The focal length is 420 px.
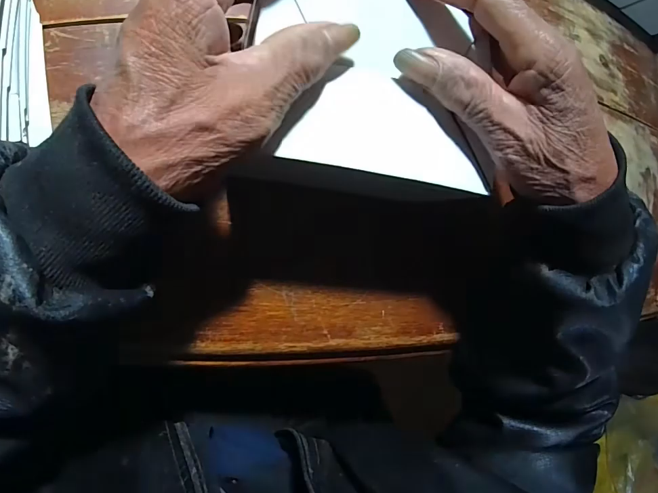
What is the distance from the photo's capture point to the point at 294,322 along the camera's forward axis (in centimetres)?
24.3

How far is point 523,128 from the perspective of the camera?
0.157 metres

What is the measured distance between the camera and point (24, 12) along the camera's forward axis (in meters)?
0.168

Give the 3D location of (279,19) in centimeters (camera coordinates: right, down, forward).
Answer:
(-1.7, -9.2, 15.1)

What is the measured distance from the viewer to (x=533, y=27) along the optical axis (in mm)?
139

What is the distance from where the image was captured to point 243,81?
0.125 meters

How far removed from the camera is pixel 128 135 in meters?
0.111

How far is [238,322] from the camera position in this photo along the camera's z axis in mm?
232

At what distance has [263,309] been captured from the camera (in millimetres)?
237

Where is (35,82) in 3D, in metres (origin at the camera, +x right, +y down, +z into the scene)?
(-0.162, -0.096, 0.180)

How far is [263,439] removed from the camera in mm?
314

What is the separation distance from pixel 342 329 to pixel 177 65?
0.602 ft

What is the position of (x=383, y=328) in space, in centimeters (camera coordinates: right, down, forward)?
(3.6, 5.2, 26.3)

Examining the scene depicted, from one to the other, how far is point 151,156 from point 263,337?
0.147 meters
